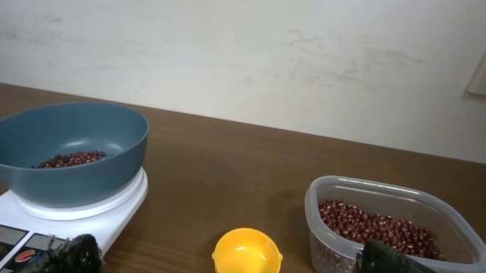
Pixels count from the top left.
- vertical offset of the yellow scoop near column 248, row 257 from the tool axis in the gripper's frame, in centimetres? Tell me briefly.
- It's 15.8 cm down.
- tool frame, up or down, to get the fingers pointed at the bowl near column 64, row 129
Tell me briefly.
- Go down.
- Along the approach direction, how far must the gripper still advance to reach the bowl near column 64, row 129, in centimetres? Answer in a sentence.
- Depth-wise, along the approach, the bowl near column 64, row 129 lies in front of the fingers by 27.2 cm.
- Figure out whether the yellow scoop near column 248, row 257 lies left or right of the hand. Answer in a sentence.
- The yellow scoop near column 248, row 257 is positioned to the gripper's right.
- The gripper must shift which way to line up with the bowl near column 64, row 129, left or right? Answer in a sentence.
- The bowl near column 64, row 129 is positioned to the gripper's left.
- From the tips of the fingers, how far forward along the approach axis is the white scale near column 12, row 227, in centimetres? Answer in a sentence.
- Projected onto the approach axis, the distance from the fingertips to the white scale near column 12, row 227 comes to 14.7 cm.
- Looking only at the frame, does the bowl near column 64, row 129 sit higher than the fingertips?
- Yes.
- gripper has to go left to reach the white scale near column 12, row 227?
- Yes.
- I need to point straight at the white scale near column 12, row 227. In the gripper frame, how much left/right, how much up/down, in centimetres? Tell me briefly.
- Move the gripper 22.7 cm left and 11.7 cm down.
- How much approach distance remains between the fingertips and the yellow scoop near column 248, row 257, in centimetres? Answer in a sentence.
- Along the tool axis, the yellow scoop near column 248, row 257 sits beyond the tool tip by 15.2 cm.
